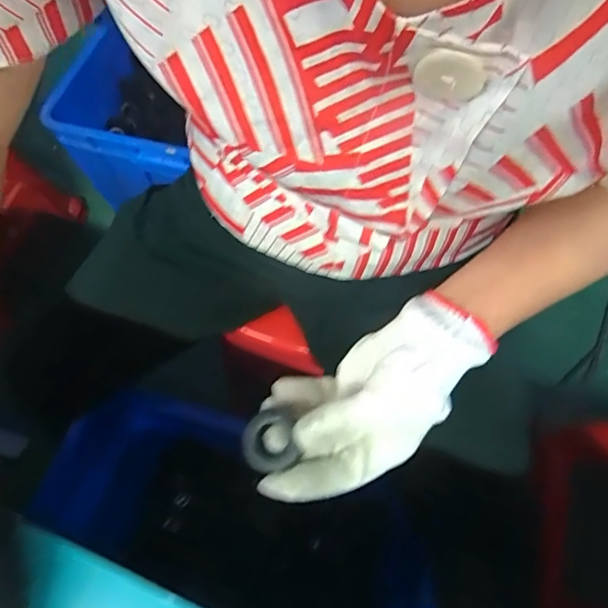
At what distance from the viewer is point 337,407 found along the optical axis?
0.918 ft

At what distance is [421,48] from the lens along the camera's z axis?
19.8 cm

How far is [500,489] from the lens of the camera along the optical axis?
0.656m

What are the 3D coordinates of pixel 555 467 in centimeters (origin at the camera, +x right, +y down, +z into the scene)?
(33.2, 21.6, 61.8)

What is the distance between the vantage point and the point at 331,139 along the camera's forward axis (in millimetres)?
255

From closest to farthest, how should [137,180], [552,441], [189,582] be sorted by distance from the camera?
[552,441] → [189,582] → [137,180]

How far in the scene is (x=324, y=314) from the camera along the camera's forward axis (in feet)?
1.595

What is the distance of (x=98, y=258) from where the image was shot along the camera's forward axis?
533 millimetres

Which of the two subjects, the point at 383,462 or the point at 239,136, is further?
the point at 383,462

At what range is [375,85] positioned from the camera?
0.762 ft

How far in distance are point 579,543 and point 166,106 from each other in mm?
1029

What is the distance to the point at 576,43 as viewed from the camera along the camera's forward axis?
0.608 ft

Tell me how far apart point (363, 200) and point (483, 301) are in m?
0.107

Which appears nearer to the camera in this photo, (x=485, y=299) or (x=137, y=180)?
(x=485, y=299)

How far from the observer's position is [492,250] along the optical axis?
0.341m

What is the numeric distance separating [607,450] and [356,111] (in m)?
0.556

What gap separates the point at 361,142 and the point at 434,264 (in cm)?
16.6

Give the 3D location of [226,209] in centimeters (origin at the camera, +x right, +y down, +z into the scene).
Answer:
(-6.3, -7.7, 38.0)

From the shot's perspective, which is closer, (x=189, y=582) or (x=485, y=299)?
(x=485, y=299)

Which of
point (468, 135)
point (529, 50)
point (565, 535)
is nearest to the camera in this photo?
point (529, 50)

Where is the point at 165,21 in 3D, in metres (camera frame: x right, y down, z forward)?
(-0.065, -0.132, 0.219)

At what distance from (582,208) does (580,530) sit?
42.7 centimetres

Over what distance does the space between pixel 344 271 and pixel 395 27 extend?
0.670 ft
